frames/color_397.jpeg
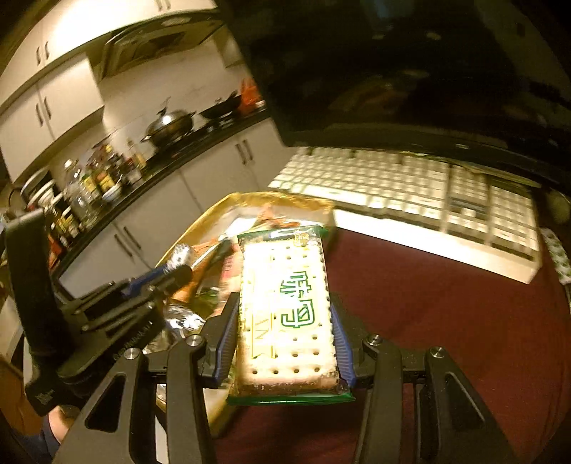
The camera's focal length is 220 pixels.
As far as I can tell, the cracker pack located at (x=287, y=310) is ten centimetres from the camera.
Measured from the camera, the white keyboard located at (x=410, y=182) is twenty-six centimetres away.
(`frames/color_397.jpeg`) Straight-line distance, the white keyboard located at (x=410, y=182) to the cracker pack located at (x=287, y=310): twenty-six centimetres.
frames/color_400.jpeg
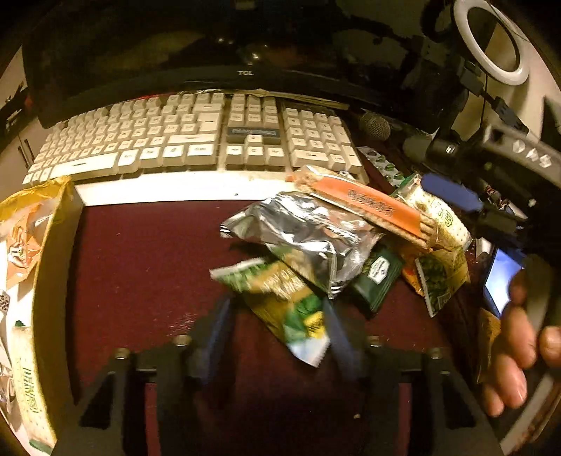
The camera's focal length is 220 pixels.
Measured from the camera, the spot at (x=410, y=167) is twenty-six centimetres away.
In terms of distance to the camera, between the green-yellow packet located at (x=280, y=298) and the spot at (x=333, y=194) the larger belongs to the spot at (x=333, y=194).
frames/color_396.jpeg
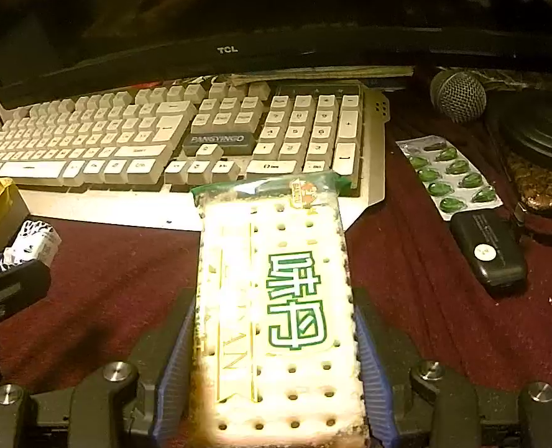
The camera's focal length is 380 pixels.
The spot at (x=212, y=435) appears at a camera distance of nine centimetres.
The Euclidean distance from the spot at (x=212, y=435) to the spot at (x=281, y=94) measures twenty-eight centimetres.
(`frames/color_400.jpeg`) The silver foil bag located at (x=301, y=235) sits twelve centimetres from the camera.
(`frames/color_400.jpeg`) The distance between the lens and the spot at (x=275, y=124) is twenty-one centimetres.
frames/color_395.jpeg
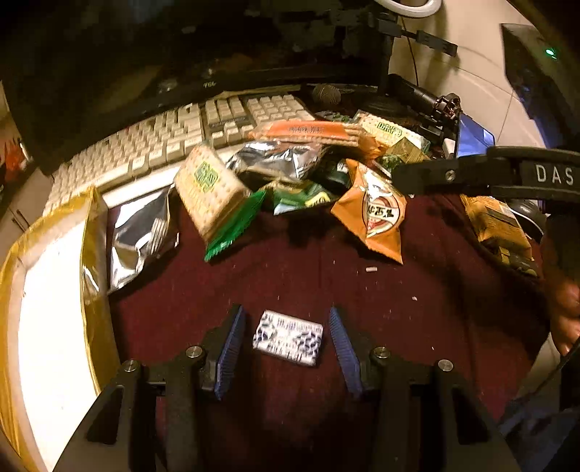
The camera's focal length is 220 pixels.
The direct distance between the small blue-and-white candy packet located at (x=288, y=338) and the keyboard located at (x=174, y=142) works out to twenty-six centimetres.
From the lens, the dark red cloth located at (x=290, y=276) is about fifteen centimetres away.
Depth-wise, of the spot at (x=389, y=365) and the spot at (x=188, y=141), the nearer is the spot at (x=389, y=365).
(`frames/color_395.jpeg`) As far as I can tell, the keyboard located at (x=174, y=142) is twenty-three centimetres from the camera.
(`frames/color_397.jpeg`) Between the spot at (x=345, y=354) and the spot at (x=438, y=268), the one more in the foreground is the spot at (x=345, y=354).
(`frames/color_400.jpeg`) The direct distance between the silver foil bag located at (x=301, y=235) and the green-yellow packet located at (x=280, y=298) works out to four centimetres.
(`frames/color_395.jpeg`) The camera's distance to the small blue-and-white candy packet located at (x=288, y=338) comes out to eleven centimetres.
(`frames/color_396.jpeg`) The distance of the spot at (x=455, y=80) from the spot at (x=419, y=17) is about six centimetres.
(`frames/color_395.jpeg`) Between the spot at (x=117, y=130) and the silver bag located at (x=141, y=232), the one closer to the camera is the silver bag located at (x=141, y=232).
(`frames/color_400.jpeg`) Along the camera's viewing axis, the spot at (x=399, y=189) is nineteen centimetres out.
